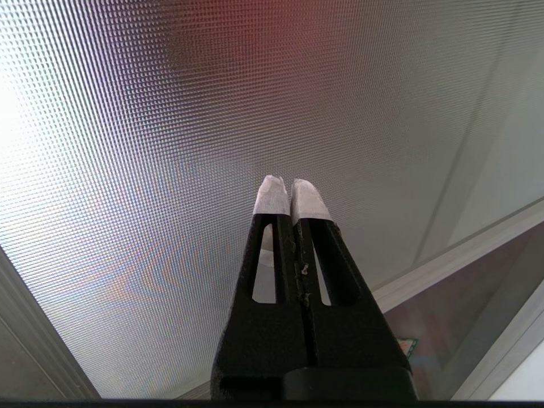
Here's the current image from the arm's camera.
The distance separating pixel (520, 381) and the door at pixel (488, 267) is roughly 293 mm.
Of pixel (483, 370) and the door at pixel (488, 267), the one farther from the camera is pixel (483, 370).
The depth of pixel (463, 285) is 523 mm.
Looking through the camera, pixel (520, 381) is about 637 mm away.
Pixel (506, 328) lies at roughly 590 mm from the camera.
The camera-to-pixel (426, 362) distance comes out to 675 mm.
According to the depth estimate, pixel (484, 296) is 537 mm from the camera.
